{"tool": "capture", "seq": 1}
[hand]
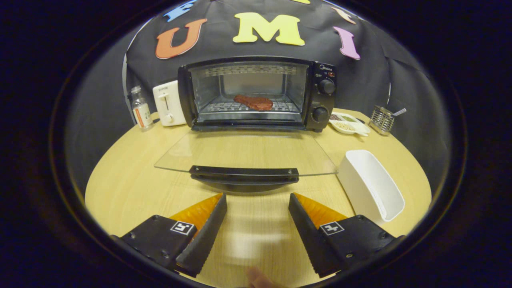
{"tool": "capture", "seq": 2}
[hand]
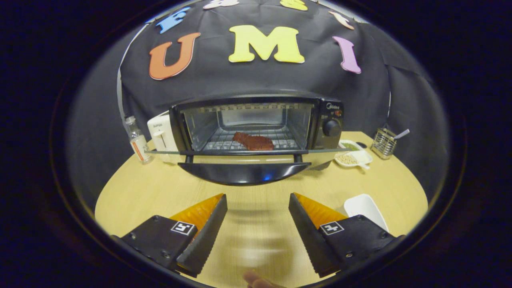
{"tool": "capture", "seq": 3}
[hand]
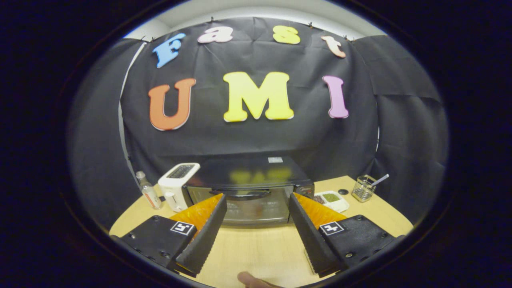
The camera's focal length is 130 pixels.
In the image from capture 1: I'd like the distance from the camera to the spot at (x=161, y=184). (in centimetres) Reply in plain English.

The distance from the camera to the spot at (x=161, y=184) is 16.0cm.

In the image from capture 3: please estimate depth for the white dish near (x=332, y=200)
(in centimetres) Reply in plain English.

By my estimate, the white dish near (x=332, y=200) is 42.0cm from the camera.

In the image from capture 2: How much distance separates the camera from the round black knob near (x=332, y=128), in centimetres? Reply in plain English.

The picture puts the round black knob near (x=332, y=128) at a depth of 21.0cm.

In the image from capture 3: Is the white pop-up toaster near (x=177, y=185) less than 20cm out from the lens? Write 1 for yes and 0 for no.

0

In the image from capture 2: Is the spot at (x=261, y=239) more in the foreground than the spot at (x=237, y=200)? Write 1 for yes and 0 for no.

1

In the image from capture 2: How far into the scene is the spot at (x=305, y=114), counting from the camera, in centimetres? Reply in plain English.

By my estimate, the spot at (x=305, y=114) is 25.8cm from the camera.

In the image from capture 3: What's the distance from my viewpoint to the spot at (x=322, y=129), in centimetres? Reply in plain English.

Looking through the camera, the spot at (x=322, y=129) is about 65.4cm away.

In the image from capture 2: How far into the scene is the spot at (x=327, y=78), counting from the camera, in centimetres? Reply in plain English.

From the lens, the spot at (x=327, y=78) is about 49.5cm away.

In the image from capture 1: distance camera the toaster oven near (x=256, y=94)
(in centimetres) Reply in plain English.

By my estimate, the toaster oven near (x=256, y=94) is 44.5cm from the camera.

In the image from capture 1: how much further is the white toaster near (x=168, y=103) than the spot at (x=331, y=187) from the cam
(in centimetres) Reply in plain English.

Depth-wise, the white toaster near (x=168, y=103) exceeds the spot at (x=331, y=187) by 10.7cm.

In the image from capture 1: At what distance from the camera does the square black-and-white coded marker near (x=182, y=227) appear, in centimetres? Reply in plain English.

Seen from the camera, the square black-and-white coded marker near (x=182, y=227) lies at a depth of 6.0cm.

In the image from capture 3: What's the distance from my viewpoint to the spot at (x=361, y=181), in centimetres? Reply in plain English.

The picture puts the spot at (x=361, y=181) at a depth of 41.9cm.

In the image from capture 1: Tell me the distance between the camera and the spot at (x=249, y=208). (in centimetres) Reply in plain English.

The spot at (x=249, y=208) sits 14.8cm from the camera.

